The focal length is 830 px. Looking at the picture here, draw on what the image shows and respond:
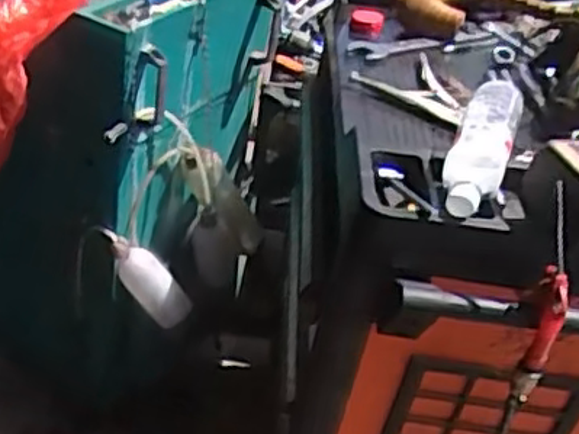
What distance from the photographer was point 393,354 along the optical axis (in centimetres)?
111.5

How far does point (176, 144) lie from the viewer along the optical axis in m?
1.530

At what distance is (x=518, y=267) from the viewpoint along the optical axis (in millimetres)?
976

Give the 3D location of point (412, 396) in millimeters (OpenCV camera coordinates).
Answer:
(165, 248, 1163)

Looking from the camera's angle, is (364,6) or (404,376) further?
(364,6)

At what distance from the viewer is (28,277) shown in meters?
1.738

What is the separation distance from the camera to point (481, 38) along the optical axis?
4.708ft

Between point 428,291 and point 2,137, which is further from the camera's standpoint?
point 2,137

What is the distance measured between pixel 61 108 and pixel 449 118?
24.21 inches

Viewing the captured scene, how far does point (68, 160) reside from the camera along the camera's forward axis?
1.391 m

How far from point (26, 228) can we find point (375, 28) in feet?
2.417

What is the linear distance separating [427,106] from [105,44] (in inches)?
20.38

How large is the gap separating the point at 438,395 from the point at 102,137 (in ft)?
2.178

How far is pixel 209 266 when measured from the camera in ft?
5.447

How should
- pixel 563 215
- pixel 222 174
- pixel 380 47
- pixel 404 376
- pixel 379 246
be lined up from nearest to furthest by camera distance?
1. pixel 563 215
2. pixel 379 246
3. pixel 404 376
4. pixel 380 47
5. pixel 222 174

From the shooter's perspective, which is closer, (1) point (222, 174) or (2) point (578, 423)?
(2) point (578, 423)

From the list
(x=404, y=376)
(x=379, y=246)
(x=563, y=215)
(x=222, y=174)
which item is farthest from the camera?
(x=222, y=174)

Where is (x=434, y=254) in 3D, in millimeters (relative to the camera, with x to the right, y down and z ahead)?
(163, 45, 1000)

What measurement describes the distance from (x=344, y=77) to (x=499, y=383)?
494mm

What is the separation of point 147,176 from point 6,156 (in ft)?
0.852

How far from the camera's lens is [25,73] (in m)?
1.376

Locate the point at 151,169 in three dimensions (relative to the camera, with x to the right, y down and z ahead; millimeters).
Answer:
(-258, -90, 1530)

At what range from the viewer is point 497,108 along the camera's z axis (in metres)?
1.029
